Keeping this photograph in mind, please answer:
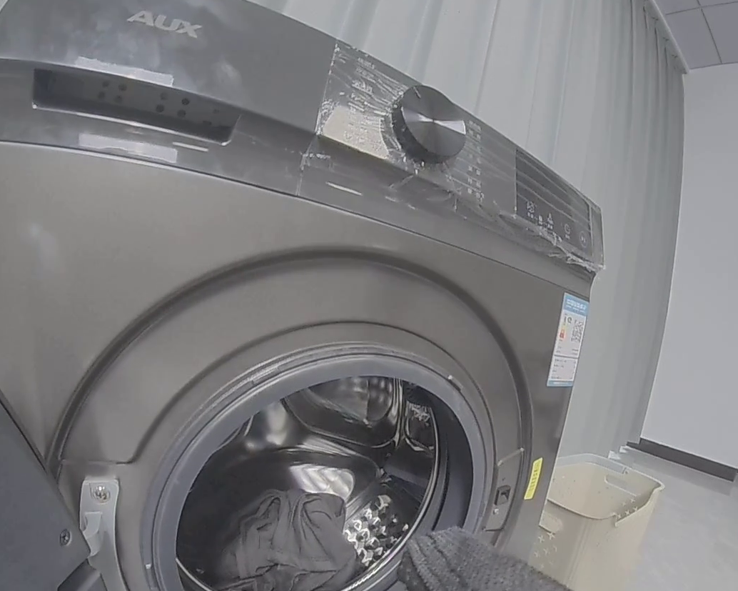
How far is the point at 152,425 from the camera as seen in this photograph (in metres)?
0.22

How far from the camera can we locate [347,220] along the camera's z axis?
261 mm

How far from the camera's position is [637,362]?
1704 mm

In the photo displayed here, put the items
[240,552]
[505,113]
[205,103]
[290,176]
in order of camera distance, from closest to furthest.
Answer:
[205,103] → [290,176] → [240,552] → [505,113]

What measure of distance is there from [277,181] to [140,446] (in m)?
0.19

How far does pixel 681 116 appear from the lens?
199.2cm

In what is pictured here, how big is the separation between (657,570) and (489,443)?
1.08 metres

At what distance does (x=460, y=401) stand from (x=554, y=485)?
2.502 feet

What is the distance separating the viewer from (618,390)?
161.3 centimetres

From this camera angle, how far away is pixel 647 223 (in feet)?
5.39

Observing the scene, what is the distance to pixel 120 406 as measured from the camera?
208 millimetres

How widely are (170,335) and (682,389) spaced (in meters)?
2.63

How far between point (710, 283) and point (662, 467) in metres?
1.23

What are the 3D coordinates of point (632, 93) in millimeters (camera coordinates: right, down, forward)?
(1294, -1133, 1533)

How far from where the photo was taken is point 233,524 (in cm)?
46.9

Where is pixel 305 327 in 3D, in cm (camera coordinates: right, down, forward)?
(-4.5, 2.2, 26.5)

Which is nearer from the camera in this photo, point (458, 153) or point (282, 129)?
point (282, 129)

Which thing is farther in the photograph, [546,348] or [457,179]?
[546,348]

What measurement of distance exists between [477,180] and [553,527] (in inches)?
26.57

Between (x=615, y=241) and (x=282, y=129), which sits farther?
(x=615, y=241)

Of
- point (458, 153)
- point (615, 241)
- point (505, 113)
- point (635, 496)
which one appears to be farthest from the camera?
point (615, 241)

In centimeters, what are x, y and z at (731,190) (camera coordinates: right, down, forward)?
(230.6, -82.2, 169.9)

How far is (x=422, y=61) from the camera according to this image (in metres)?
0.95
